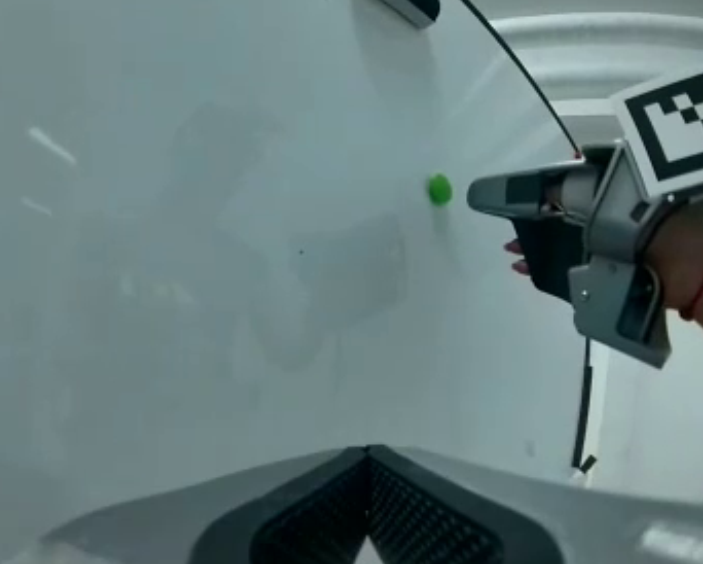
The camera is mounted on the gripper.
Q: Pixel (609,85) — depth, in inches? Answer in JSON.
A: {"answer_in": 27.2}
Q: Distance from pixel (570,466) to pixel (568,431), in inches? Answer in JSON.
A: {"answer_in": 4.8}
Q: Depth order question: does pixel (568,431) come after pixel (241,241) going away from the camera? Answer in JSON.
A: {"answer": true}
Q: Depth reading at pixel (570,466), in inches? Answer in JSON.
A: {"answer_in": 22.3}
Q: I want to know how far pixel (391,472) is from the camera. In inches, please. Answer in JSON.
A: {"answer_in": 3.5}
